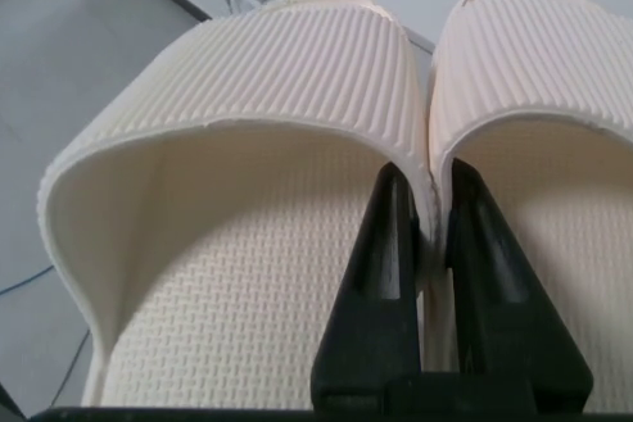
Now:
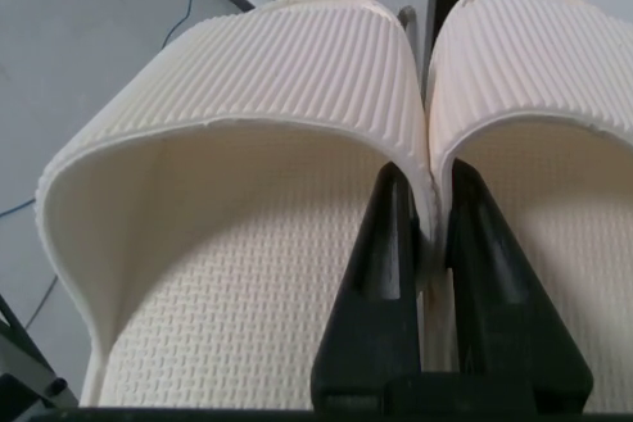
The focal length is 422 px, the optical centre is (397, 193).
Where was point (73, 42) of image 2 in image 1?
[84, 99]
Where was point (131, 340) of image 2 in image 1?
moved
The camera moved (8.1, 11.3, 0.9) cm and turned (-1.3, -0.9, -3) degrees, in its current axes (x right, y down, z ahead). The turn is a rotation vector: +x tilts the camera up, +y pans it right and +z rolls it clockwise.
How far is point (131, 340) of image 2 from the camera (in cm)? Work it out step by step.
In image 1: it moved, so can't triangulate
Depth by eye: about 11.9 cm
